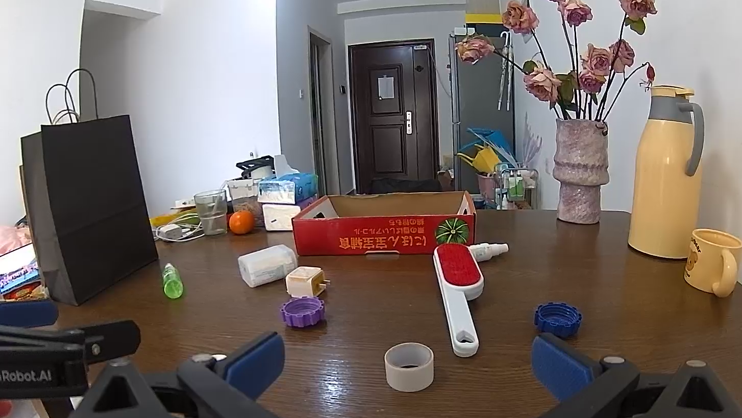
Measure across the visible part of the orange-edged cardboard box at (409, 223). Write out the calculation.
Real span ≈ 32.6 cm
Edges: (293, 227), (474, 221)
Apparent span = sqrt((474 - 293)^2 + (227 - 221)^2) = 181 px
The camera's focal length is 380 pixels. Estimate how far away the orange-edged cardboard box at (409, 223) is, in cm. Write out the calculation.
Depth = focal length * real span / apparent span = 380 * 32.6 / 181 = 68.4 cm
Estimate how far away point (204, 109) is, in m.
2.95
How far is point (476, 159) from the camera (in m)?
3.02
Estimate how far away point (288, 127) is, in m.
3.18
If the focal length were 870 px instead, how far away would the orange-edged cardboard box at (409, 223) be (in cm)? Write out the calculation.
Depth = focal length * real span / apparent span = 870 * 32.6 / 181 = 156.7 cm
